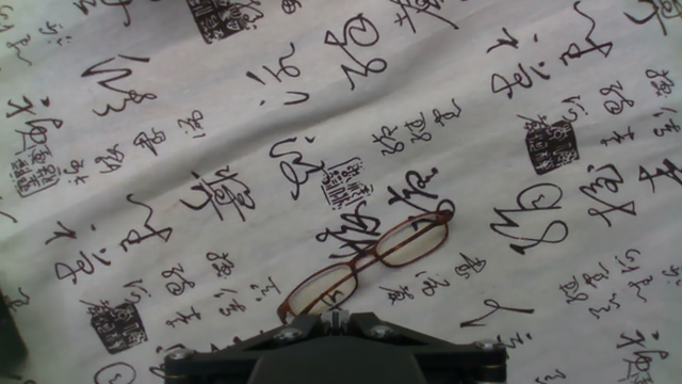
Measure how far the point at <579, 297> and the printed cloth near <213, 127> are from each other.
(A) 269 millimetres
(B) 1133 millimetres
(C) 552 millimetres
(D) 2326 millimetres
A

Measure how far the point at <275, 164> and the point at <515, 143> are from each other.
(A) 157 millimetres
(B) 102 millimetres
A

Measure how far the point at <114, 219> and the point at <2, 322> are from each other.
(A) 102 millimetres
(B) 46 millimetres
A

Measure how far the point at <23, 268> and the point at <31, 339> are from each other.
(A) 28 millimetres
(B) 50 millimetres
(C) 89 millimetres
B

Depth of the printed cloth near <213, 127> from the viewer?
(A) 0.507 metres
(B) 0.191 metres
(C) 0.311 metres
C

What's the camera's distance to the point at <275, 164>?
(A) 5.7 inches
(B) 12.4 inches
B

